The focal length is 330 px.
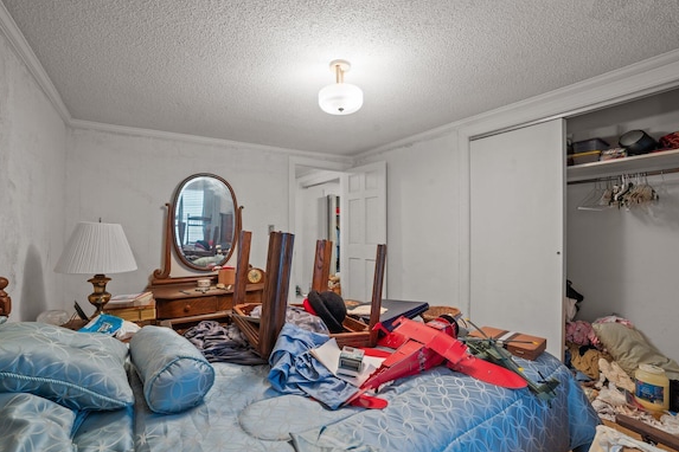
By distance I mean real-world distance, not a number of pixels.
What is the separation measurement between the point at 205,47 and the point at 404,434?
7.04ft

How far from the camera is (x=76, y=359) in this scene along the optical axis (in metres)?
0.89

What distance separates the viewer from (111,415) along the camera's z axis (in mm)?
889

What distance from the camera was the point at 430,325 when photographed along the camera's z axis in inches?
59.4

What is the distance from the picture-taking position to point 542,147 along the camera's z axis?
8.77 ft

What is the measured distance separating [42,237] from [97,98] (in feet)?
3.73

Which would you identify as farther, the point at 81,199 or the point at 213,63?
the point at 81,199

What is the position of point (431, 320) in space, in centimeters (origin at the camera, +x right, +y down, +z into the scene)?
(51, 52, 178)

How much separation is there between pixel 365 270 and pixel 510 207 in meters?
1.93

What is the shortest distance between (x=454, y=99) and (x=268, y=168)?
7.55ft

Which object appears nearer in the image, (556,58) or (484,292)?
(556,58)

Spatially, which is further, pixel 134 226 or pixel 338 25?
pixel 134 226

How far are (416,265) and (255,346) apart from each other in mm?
2627

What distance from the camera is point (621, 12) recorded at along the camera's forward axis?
1.61 meters

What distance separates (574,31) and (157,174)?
3.60 meters

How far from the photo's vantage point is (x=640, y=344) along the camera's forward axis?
2483 millimetres

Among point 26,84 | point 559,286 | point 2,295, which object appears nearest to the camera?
point 2,295

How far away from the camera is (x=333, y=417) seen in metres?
0.97

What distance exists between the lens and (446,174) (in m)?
3.41

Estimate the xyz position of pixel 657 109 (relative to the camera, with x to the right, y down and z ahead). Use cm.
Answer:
(249, -91, 253)

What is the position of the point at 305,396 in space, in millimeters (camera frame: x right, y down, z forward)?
(-112, 570, 1083)

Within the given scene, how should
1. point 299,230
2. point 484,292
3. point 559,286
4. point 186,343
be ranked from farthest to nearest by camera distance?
point 299,230 > point 484,292 > point 559,286 > point 186,343

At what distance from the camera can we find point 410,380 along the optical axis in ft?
3.92
